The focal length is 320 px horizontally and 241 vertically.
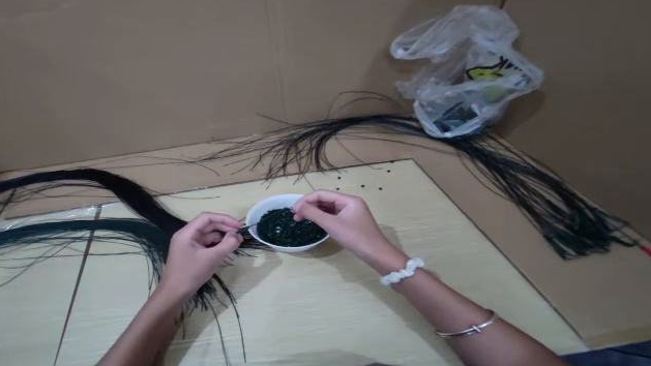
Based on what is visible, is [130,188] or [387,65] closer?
[130,188]

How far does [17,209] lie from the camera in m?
0.465

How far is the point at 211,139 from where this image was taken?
644 millimetres

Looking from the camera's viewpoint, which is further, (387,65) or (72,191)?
(387,65)

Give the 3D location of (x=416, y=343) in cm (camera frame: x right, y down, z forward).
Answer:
(9.3, 22.3, 33.5)

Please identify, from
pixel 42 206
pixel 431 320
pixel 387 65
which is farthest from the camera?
pixel 387 65

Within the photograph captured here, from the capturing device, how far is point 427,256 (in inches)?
17.09

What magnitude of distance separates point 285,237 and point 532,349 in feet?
0.935

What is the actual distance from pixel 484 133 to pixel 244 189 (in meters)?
0.451

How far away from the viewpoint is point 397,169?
589mm

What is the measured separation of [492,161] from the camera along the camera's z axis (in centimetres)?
60.6

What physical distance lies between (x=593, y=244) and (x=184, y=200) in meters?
0.555

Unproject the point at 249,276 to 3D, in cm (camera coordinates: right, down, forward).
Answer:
(-9.8, 15.9, 38.8)

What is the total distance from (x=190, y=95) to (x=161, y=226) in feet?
1.016

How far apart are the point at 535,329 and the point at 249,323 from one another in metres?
0.299

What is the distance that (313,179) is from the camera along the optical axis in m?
0.557

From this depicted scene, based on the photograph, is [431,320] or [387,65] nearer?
[431,320]

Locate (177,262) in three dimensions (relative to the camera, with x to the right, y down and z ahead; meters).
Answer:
(-0.152, 0.108, 0.302)

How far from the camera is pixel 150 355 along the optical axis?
0.263 metres

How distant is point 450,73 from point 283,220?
18.88 inches

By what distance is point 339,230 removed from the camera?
1.110ft

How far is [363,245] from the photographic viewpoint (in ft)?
1.095

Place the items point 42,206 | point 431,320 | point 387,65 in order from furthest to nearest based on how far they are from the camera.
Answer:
point 387,65, point 42,206, point 431,320
